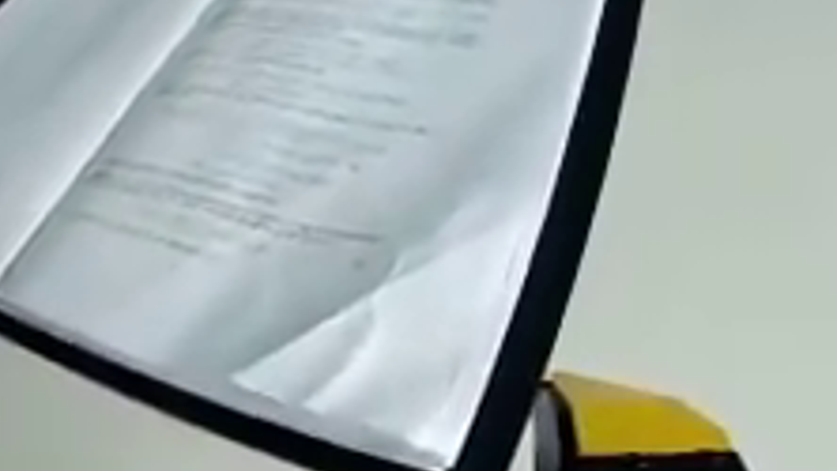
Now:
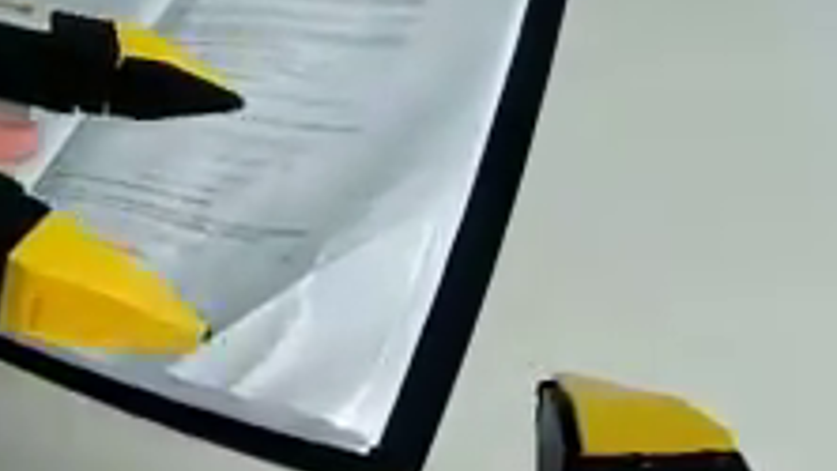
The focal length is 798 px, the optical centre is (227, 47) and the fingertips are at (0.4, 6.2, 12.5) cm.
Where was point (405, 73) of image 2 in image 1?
[476, 74]
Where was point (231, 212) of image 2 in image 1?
[298, 212]
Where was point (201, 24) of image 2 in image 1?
[260, 9]
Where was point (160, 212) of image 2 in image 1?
[221, 208]
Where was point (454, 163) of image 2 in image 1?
[530, 174]
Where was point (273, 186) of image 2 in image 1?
[341, 186]
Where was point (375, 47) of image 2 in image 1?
[443, 44]
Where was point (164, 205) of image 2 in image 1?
[224, 200]
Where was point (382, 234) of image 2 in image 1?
[460, 245]
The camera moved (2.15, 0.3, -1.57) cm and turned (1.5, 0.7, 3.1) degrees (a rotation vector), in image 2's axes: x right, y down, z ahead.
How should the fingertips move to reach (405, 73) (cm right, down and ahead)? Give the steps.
Match in image 1: (476, 74)
Lens distortion: too large to triangulate
Estimated depth ≈ 30.8 cm
Right of the camera = (x − centre x) × depth ÷ focal length = (405 − 227) × 30.8 ÷ 798 = 6.9 cm
Down from the camera = (y − centre y) × depth ÷ focal length = (73 − 47) × 30.8 ÷ 798 = 1.0 cm
From the fingertips = (right, down, depth) − fingertips = (6.9, 1.0, 30.8) − (0.4, 6.2, 12.5) = (6.5, -5.2, 18.3) cm
Is that point where the fingertips would close? no
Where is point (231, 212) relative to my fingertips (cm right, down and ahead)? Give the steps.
Match in image 1: (298, 212)
Lens distortion: small
Corrected for the turn = (298, 212) rotated by (-1.5, -0.7, -3.1) degrees = (298, 230)
Parallax in x = 298 − 231 = 67 px
Pixels from centre = 298 − 227 = 71 px
Depth = (focal length × move right − pixels from centre × move ahead) ÷ parallax = (798 × 2.15 − 71 × (-1.57)) ÷ 67 = (1715.7 − (-111.47)) ÷ 67 = 1827.17 ÷ 67 = 27.3 cm
Right of the camera = (x − centre x) × depth ÷ focal length = (231 − 227) × 27.3 ÷ 798 = 0.1 cm
Down from the camera = (y − centre y) × depth ÷ focal length = (212 − 47) × 27.3 ÷ 798 = 5.6 cm
From the fingertips = (right, down, depth) − fingertips = (0.1, 5.6, 27.3) − (0.4, 6.2, 12.5) = (-0.3, -0.6, 14.8) cm
Is that point where the fingertips would close? no
